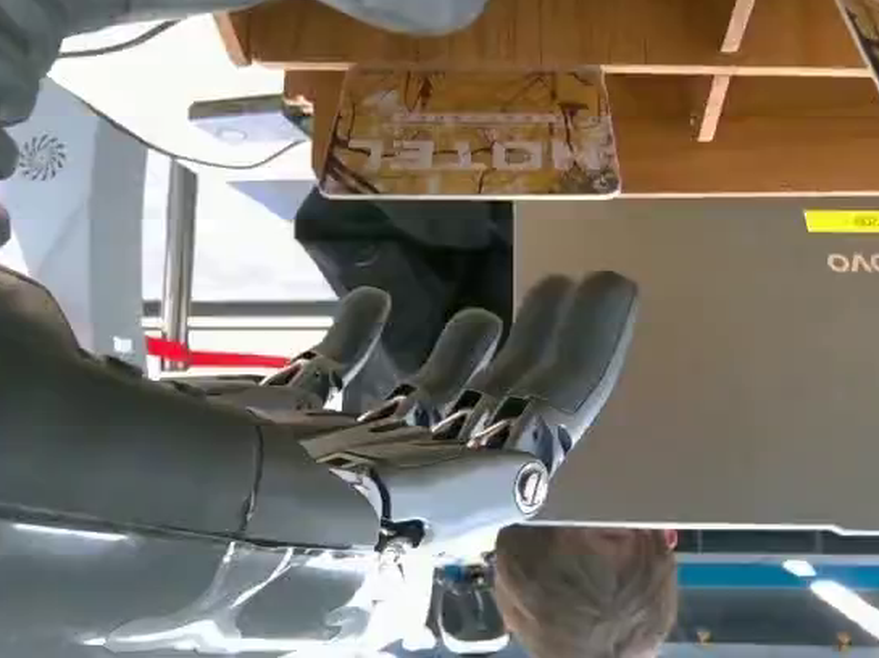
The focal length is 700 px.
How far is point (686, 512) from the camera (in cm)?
27.7
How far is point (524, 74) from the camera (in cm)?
14.7
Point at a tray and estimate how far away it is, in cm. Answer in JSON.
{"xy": [591, 20], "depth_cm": 15.1}
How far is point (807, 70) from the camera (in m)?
0.147
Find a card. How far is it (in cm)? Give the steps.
Position in the image: (470, 134)
Edge pixels: (333, 130), (614, 133)
Size in the image = sqrt((614 - 333)^2 + (133 - 130)^2) = 281 px
True size: about 5.5 cm
Depth = focal length * true size / size in the image = 700 * 5.5 / 281 = 13.7 cm
